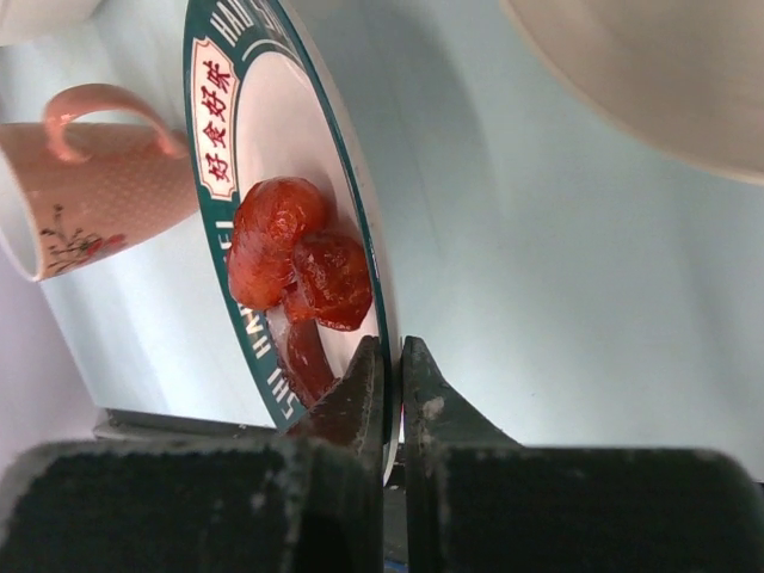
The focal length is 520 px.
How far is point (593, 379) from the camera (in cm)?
19.3
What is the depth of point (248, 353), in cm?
25.6
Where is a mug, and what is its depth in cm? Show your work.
Position in the image: (82, 184)
Opposite edges: (52, 99), (115, 251)
Size in the image = √((115 - 52)² + (251 - 99)²) = 165 px
Real size ≈ 8.5 cm
Distance from the camera = focal length × real size / size in the image = 520 × 8.5 / 165 = 26.8 cm
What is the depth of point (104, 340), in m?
0.576
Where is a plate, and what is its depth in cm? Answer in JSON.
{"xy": [750, 84], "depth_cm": 12.4}
